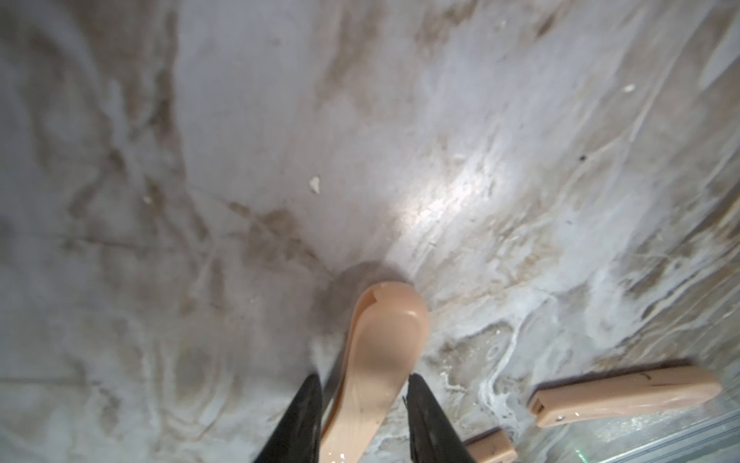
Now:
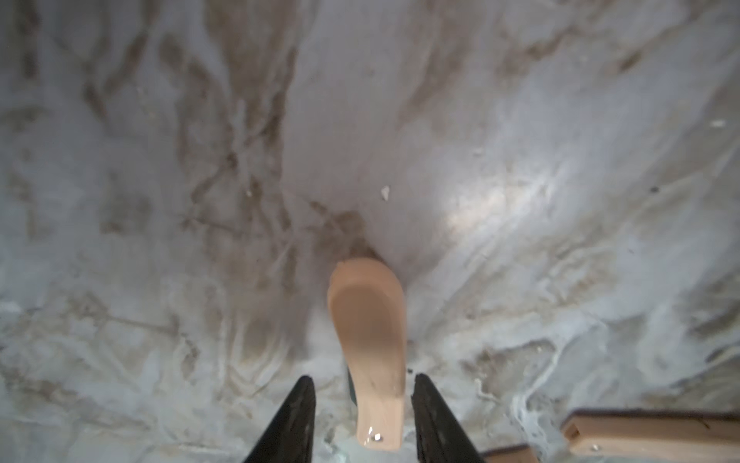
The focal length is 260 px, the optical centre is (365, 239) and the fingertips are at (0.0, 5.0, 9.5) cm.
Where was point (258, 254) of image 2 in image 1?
[174, 272]
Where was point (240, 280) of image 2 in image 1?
[156, 307]
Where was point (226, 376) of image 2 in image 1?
[162, 422]
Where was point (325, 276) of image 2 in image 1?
[261, 287]
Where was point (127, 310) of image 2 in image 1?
[8, 365]
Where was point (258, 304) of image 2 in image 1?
[185, 331]
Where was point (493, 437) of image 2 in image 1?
[466, 427]
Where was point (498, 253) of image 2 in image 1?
[445, 239]
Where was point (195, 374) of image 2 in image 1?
[121, 427]
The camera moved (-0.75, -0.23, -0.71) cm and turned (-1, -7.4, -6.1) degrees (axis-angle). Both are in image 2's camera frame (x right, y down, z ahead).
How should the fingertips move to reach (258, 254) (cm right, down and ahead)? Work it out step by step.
In image 1: (174, 272)
Lens distortion: small
Corrected for the turn = (174, 272) rotated by (1, 7.4, 6.1) degrees = (220, 248)
Disparity in x = 220 - 258 = -38 px
Pixels from centre = 220 - 365 = -145 px
Depth = (focal length * move right - pixels from centre * move ahead) / disparity = (260 * (-0.75) - (-145) * (-0.71)) / (-38) = (-195 - 102.95) / (-38) = -297.95 / (-38) = 7.8 cm
Right of the camera = (x - centre x) * depth / focal length = (258 - 365) * 7.8 / 260 = -3.2 cm
Down from the camera = (y - centre y) * depth / focal length = (254 - 239) * 7.8 / 260 = 0.5 cm
Offset = (right, down, depth) - fingertips = (-3.2, 0.5, 7.8) - (0.0, 5.0, 9.5) = (-3.2, -4.5, -1.7) cm
Is that point where the fingertips would close? no
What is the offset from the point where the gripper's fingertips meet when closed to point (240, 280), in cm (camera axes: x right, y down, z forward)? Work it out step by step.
In image 1: (156, 307)
Lens distortion: small
Corrected for the turn = (156, 307) rotated by (1, 7.4, 6.1) degrees = (202, 278)
Disparity in x = 202 - 240 = -38 px
Pixels from centre = 202 - 365 = -163 px
Depth = (focal length * move right - pixels from centre * move ahead) / disparity = (260 * (-0.75) - (-163) * (-0.71)) / (-38) = (-195 - 115.73) / (-38) = -310.73 / (-38) = 8.2 cm
Right of the camera = (x - centre x) * depth / focal length = (240 - 365) * 8.2 / 260 = -3.9 cm
Down from the camera = (y - centre y) * depth / focal length = (280 - 239) * 8.2 / 260 = 1.3 cm
Offset = (right, down, depth) - fingertips = (-3.9, 1.3, 8.2) - (0.0, 5.0, 9.5) = (-3.9, -3.7, -1.3) cm
Is that point where the fingertips would close? no
